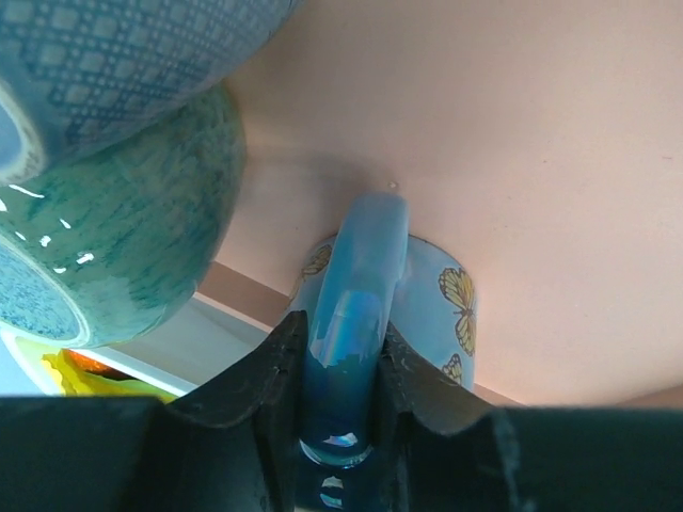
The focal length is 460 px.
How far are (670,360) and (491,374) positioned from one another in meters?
0.086

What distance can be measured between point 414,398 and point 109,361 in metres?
0.203

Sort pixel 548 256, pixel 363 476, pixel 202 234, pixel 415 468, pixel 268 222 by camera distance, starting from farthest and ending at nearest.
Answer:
pixel 268 222
pixel 548 256
pixel 202 234
pixel 363 476
pixel 415 468

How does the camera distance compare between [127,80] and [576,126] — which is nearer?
[127,80]

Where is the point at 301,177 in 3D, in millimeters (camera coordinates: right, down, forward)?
(-16, -31, 184)

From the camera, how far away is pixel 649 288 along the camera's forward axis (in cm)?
17.0

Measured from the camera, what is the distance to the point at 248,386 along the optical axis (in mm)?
83

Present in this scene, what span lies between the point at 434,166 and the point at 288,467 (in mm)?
108

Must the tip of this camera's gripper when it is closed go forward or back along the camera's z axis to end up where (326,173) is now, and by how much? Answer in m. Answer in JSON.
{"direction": "forward", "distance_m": 0.029}

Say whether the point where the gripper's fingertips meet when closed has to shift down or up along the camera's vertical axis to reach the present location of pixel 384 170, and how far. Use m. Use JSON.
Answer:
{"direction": "up", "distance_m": 0.052}

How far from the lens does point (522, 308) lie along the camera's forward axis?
0.665 feet

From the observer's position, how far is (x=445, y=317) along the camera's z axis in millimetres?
169

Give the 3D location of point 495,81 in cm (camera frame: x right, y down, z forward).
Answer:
(4.4, -5.0, 13.1)

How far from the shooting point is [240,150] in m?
0.167

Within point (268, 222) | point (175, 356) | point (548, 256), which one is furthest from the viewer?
point (175, 356)

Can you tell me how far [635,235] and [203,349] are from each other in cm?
20.8

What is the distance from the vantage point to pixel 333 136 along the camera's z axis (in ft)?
0.536

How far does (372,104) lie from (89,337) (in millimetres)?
114

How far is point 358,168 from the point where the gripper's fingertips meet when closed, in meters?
0.058

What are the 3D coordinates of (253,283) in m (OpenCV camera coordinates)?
(-0.048, 0.015, 0.250)

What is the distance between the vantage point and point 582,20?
0.112 metres

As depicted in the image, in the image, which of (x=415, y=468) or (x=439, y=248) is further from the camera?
(x=439, y=248)

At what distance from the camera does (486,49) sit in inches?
4.91

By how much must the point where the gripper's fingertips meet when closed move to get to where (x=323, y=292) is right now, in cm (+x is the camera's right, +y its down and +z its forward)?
(-0.4, -1.1, -2.8)

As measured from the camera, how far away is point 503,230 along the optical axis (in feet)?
0.563

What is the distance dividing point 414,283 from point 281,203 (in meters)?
0.069

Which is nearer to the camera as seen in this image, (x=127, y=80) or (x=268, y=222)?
(x=127, y=80)
